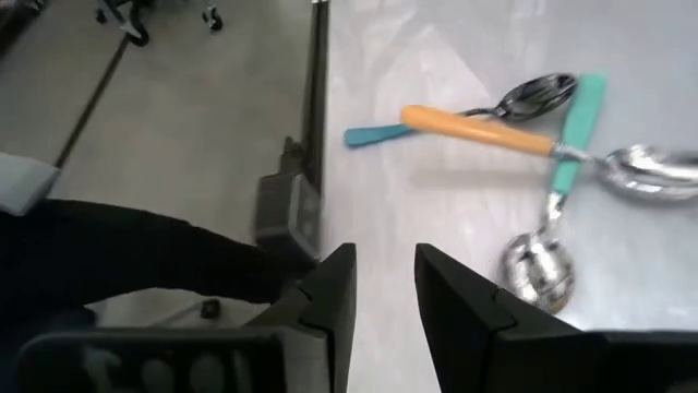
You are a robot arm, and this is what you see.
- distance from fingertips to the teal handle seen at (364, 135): 19.6 cm
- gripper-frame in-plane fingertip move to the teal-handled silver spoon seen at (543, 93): right 12.7 cm, up 3.7 cm
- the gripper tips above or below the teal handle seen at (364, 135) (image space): below
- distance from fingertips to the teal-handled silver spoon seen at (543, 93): 21.4 cm
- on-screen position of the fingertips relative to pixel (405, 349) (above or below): above
